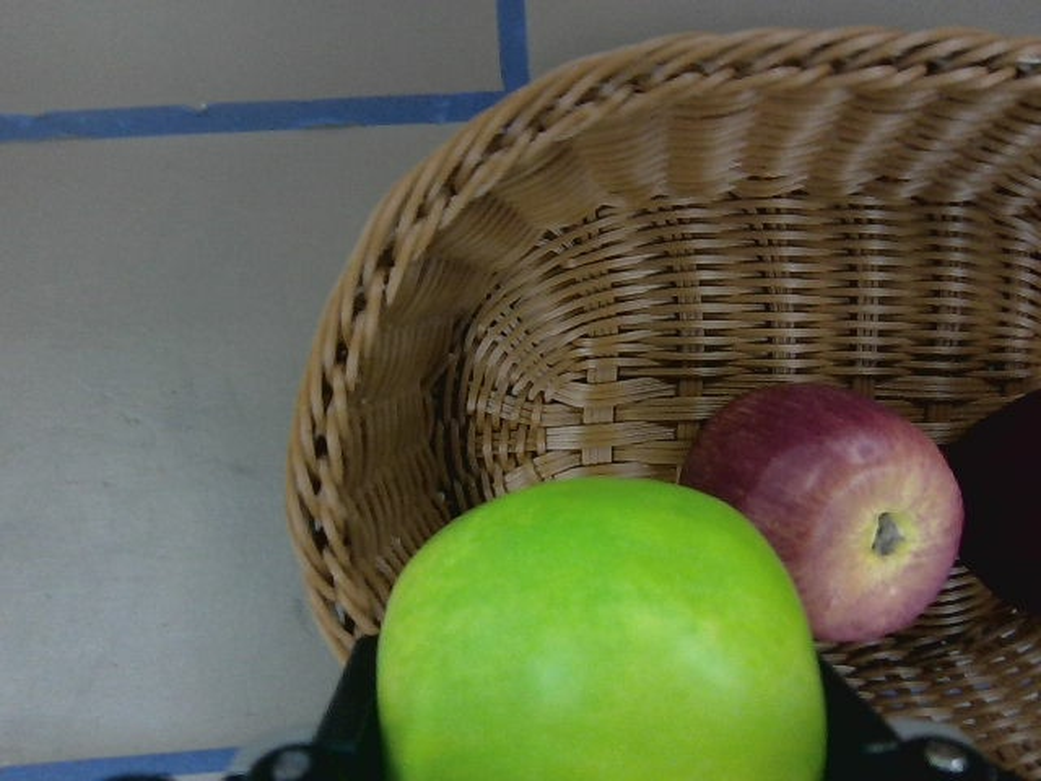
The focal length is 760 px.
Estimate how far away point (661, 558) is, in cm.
12.8
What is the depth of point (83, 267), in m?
0.260
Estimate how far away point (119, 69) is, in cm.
25.3
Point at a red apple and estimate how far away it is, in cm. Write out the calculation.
Location: (840, 480)
Edge pixels: (749, 394), (928, 602)
Apparent size = sqrt((928 - 749)**2 + (602 - 394)**2) = 274 px
Real size ~ 8.1 cm
Depth = focal length * real size / apparent size = 760 * 8.1 / 274 = 22.5 cm
